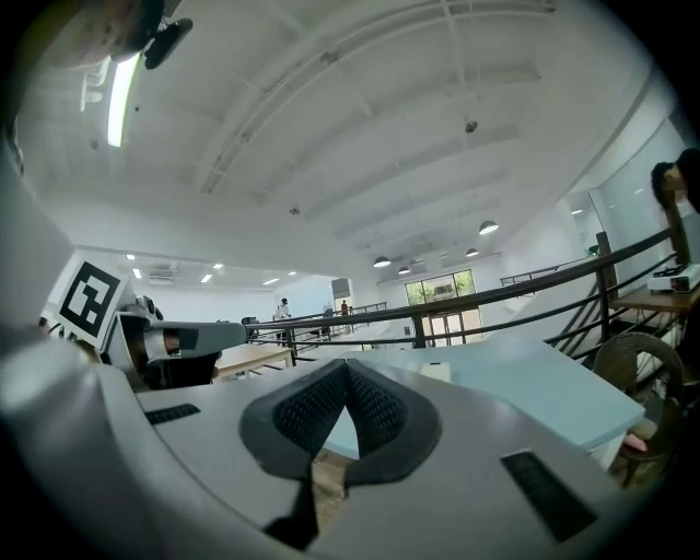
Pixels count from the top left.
**Please tell me the depth of pixel (x=327, y=233) as seen from the camera.**
551 cm

**Depth ordering question: pixel (x=471, y=231) in front of pixel (x=265, y=259) relative to the camera? (Y/N)**
N

**For this image, is the camera closer to pixel (x=282, y=130) or not, when compared with pixel (x=361, y=140)? (Y/N)**
Y

**Can you tell how far pixel (x=443, y=148) is from the camera?**
264 cm

**At what distance from the camera does pixel (x=224, y=221) appear?**
300 cm

**Quick check: how far is pixel (x=265, y=259) from pixel (x=443, y=148)?**
486 cm

